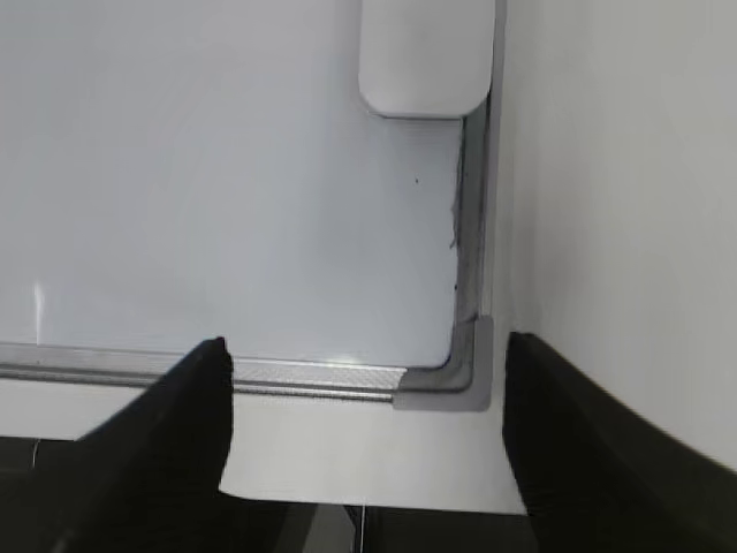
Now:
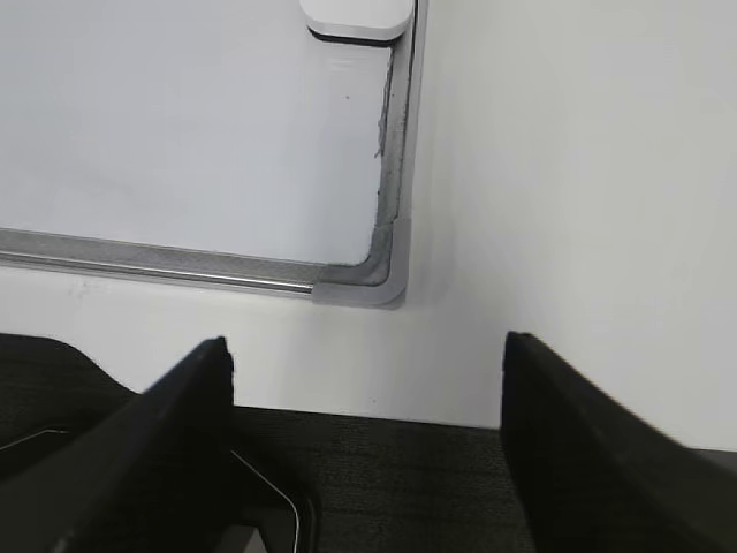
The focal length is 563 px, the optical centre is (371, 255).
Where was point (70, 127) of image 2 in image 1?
[136, 235]
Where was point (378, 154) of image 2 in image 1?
[453, 244]
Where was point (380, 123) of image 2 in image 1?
[454, 208]
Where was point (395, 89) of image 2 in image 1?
[468, 167]
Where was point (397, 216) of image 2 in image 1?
[478, 313]
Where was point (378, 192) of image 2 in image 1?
[455, 287]
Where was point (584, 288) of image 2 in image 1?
[679, 379]
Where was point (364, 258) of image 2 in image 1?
[444, 359]
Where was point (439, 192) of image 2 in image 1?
[520, 281]
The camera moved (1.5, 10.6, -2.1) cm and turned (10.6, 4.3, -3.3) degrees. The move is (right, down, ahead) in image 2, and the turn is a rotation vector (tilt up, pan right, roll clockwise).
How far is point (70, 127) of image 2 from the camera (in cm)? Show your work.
Same point in image 1: (136, 235)
Lens distortion: small
With the camera's turn undone = (136, 235) rotated by (-10.6, -4.3, 3.3) degrees = (81, 325)
Disparity in y = 325 − 127 = 198 px
Pixels from centre = 325 − 255 = 70 px
Depth = (focal length × move down − pixels from centre × move ahead) ÷ disparity = (563 × 10.6 − 70 × (-2.1)) ÷ 198 = (5967.8 − (-147)) ÷ 198 = 6114.8 ÷ 198 = 30.9 cm
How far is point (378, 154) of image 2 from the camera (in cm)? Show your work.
Same point in image 1: (453, 244)
Lens distortion: small
With the camera's turn undone = (453, 244) rotated by (-10.6, -4.3, 3.3) degrees = (408, 352)
Disparity in y = 352 − 154 = 198 px
Pixels from centre = 352 − 255 = 97 px
Depth = (focal length × move down − pixels from centre × move ahead) ÷ disparity = (563 × 10.6 − 97 × (-2.1)) ÷ 198 = (5967.8 − (-203.7)) ÷ 198 = 6171.5 ÷ 198 = 31.2 cm
